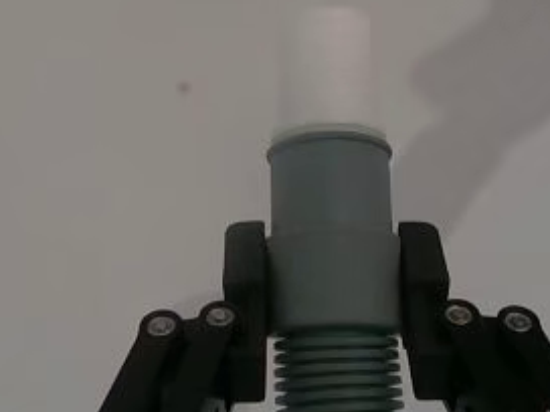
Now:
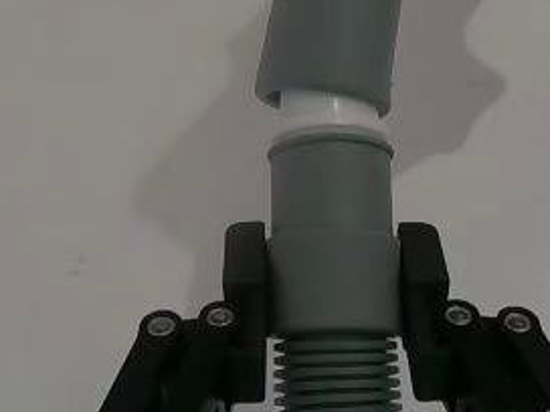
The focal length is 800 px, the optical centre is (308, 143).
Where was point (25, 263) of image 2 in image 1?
[228, 147]
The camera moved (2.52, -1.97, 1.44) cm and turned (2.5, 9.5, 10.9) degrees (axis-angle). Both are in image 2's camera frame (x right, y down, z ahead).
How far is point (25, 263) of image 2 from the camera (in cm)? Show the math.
In image 1: (228, 147)
Lens distortion: small
Without the rotation = (228, 147) rotated by (-2.5, -9.5, -10.9) degrees = (97, 211)
Disparity in x = 97 - 25 = 72 px
Pixels from centre = 97 - 308 = -211 px
Depth = (focal length · move right - pixels from centre · move ahead) / disparity = (800 · 2.52 - (-211) · 1.44) / 72 = (2016 - (-303.84)) / 72 = 2319.84 / 72 = 32.2 cm
